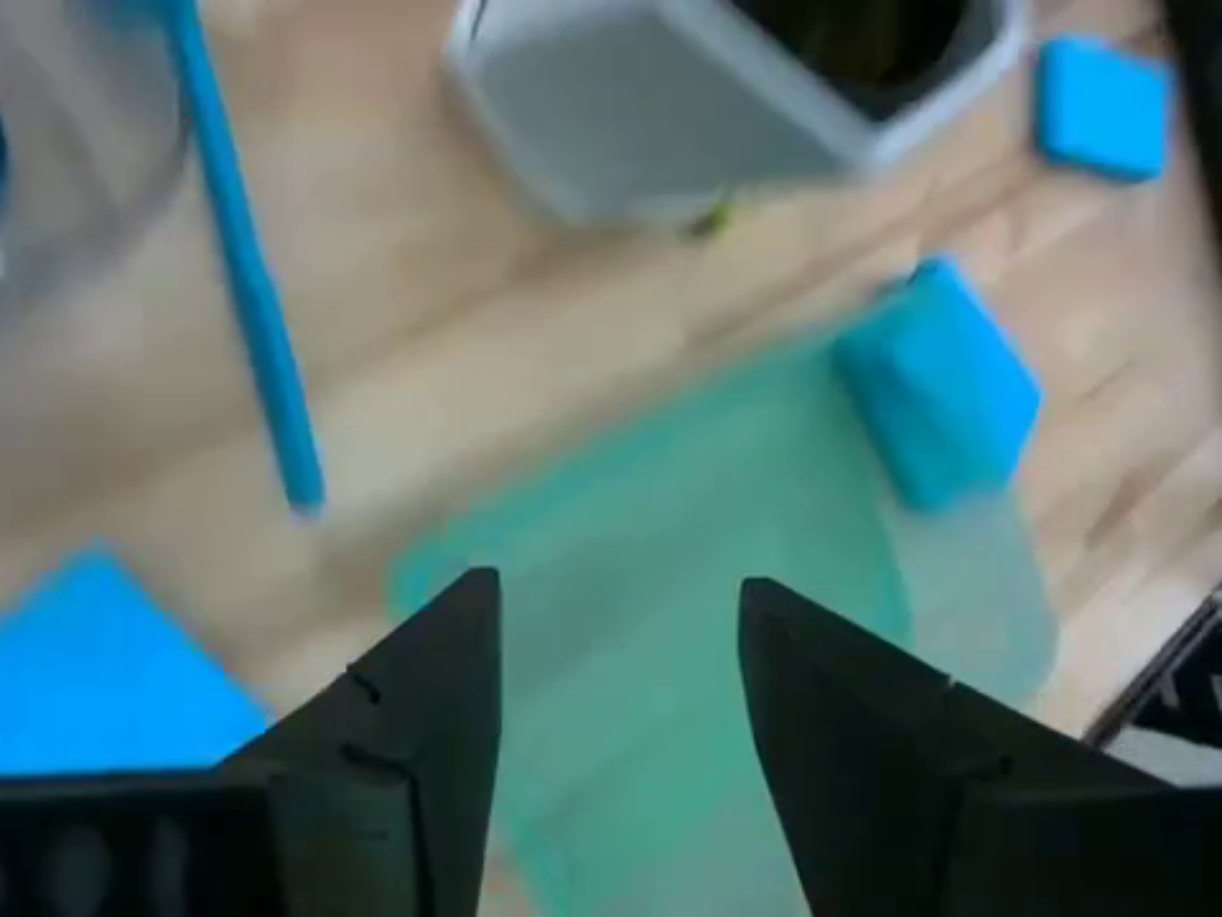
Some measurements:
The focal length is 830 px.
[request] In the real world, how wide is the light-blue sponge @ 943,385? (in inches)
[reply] 3.2 in
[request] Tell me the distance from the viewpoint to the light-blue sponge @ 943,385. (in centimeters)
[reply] 37.9 cm
